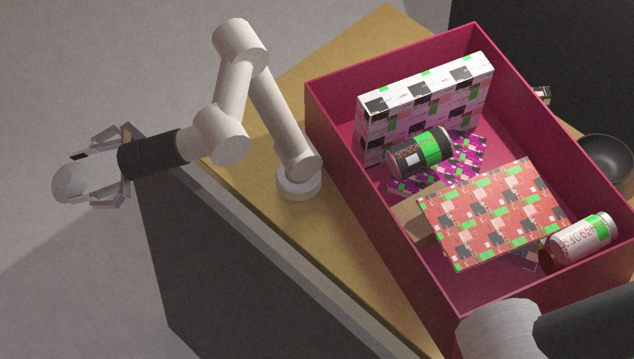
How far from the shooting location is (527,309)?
3.929 feet

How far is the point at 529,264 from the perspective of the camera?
1921 millimetres

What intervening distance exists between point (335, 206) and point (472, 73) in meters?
0.381

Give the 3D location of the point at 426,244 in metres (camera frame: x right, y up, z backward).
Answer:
(0.205, -0.123, -1.878)

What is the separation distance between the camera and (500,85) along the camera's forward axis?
6.900 ft

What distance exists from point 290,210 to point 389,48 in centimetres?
50.9

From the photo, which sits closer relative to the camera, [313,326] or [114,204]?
[114,204]

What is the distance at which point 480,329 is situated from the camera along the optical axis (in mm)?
1187

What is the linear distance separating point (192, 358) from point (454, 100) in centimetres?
99.5

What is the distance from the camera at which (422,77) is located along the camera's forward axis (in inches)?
77.82

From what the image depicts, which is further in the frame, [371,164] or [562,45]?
[562,45]

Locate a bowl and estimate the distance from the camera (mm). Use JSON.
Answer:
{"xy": [608, 155], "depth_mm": 2097}

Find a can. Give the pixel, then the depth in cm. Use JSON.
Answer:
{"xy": [419, 153], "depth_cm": 191.1}

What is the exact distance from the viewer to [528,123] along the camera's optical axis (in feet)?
6.721

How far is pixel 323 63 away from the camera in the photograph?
227.4 cm

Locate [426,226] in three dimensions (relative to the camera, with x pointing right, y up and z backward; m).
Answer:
(0.205, -0.089, -1.874)

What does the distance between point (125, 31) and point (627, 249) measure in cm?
196.7

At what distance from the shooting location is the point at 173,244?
2144 mm

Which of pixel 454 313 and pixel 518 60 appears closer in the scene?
pixel 454 313
